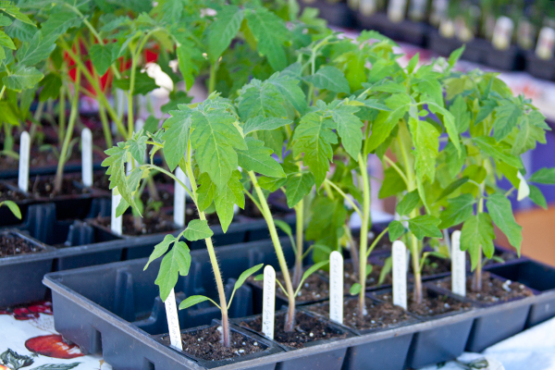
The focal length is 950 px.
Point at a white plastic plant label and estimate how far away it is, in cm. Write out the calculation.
Pixel: (268, 302)
Opposite edges: (267, 337), (269, 265)
Apparent size = sqrt((269 - 267)^2 + (337 - 265)^2) = 72 px
Physical size: about 7.0 cm
Distance = focal length * physical size / apparent size = 950 * 7.0 / 72 = 92.4 cm
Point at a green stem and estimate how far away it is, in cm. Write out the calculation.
Pixel: (212, 258)
Opposite edges: (188, 145), (230, 343)
Apparent size = sqrt((230 - 188)^2 + (343 - 145)^2) = 202 px
Physical size: about 19.5 cm
Distance = focal length * physical size / apparent size = 950 * 19.5 / 202 = 91.7 cm
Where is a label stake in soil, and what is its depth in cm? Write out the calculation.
Pixel: (336, 287)
Opposite edges: (336, 251), (337, 322)
Apparent size = sqrt((337 - 336)^2 + (322 - 251)^2) = 71 px
Physical size: about 7.4 cm
Distance = focal length * physical size / apparent size = 950 * 7.4 / 71 = 99.0 cm
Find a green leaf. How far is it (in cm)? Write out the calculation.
Pixel: (216, 144)
Opposite edges: (210, 110), (223, 186)
Apparent size = sqrt((223 - 210)^2 + (186 - 110)^2) = 77 px
Physical size: about 6.5 cm
Distance = focal length * physical size / apparent size = 950 * 6.5 / 77 = 80.2 cm
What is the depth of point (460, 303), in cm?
106.4
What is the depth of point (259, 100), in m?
0.90
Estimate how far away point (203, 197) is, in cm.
84.9
